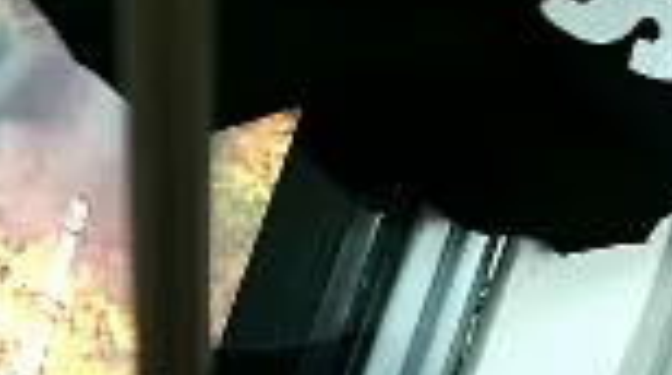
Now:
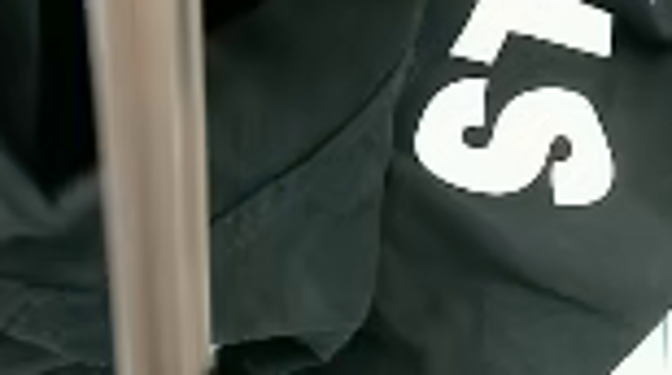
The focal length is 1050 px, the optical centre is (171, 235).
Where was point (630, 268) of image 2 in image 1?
out of view
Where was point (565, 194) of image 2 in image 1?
[640, 64]
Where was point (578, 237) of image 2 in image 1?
[640, 98]
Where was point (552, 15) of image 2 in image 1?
out of view
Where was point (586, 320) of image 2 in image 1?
[626, 167]
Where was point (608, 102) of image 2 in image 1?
out of view
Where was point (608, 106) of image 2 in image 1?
out of view
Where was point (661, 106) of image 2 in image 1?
out of view
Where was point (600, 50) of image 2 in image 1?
out of view
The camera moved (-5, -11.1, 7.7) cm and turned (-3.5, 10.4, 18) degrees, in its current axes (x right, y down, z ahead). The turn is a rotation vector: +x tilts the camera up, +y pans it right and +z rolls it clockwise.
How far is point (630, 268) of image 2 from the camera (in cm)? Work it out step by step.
Match in image 1: out of view, so can't triangulate
Estimated depth ~ 31.7 cm
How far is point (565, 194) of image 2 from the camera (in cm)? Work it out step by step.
Match in image 1: (640, 64)
Lens distortion: small
Corrected for the turn = (640, 64) rotated by (3.5, -10.4, -18) degrees = (354, -93)
Disparity in y = -93 - 194 = -287 px
Pixels from centre = -93 - 235 = -328 px
Depth = (focal length * move down - pixels from centre * move ahead) / disparity = (1050 * (-11.1) - (-328) * 7.7) / (-287) = (-11655 - (-2525.6)) / (-287) = -9129.4 / (-287) = 31.8 cm
